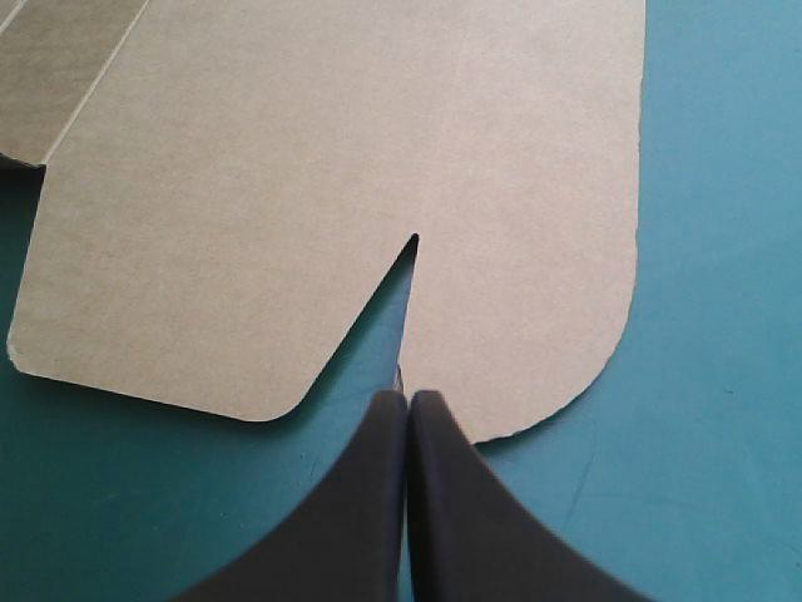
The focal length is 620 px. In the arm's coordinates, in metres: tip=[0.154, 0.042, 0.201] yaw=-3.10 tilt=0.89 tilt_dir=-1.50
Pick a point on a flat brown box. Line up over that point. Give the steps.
Flat brown box: pixel (313, 163)
Where the gripper would land: (409, 528)
Gap right in the picture ≈ -0.049 m
Gap up in the picture ≈ 0.167 m
Picture right, in the arm's axes = (cos(yaw), sin(yaw)) = (cos(-3.10), sin(-3.10)) = (-0.999, -0.042)
Picture up, in the arm's axes = (-sin(yaw), cos(yaw)) = (0.042, -0.999)
Move = gap right · picture right + gap up · picture up = -0.049 · (-0.999, -0.042) + 0.167 · (0.042, -0.999) = (0.056, -0.165) m
New position = tip + move = (0.154, 0.042) + (0.056, -0.165) = (0.210, -0.123) m
Distance to move = √(0.056² + (-0.165)²) = 0.174 m
Lined up before moving (within 0.02 m)? 0.174 ≥ 0.02, so no
